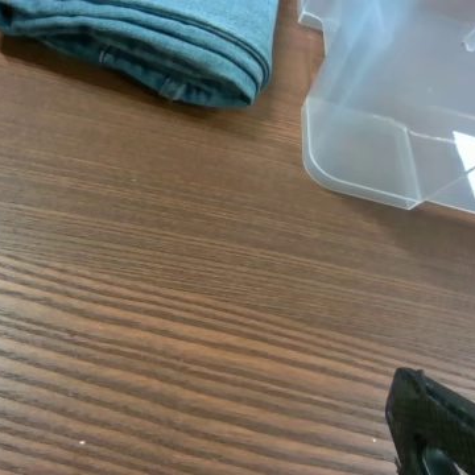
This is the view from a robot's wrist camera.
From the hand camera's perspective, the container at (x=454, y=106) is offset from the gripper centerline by 0.041 m up.
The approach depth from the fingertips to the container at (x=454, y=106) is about 0.133 m.
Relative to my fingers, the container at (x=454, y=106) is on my right.
